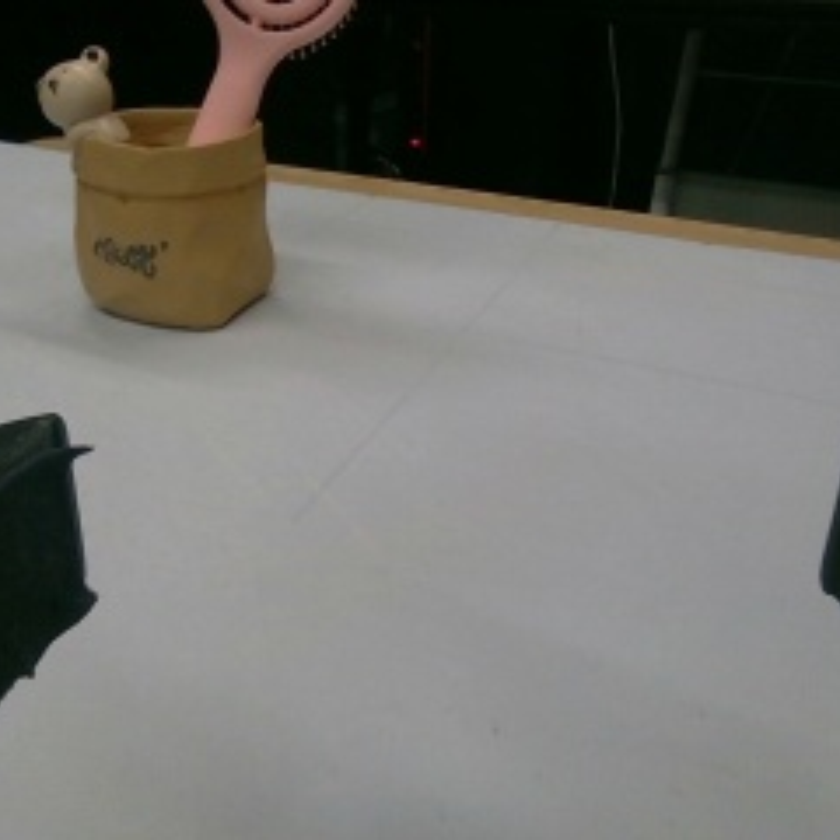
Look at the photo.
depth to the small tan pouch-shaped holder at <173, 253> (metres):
0.301
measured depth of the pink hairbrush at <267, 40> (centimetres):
30.7
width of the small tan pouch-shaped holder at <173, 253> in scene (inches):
3.0
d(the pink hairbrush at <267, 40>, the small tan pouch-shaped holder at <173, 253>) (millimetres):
95
